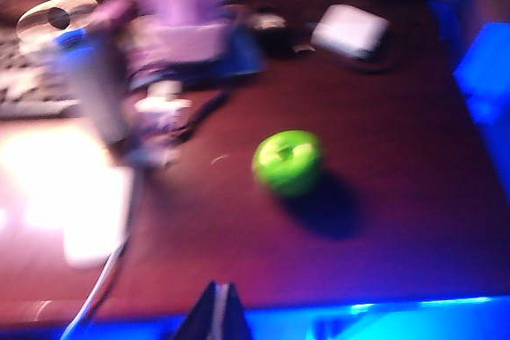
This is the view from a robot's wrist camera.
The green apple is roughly 8.2 centimeters across.
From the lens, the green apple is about 47.2 centimeters away.
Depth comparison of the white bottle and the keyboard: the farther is the keyboard.
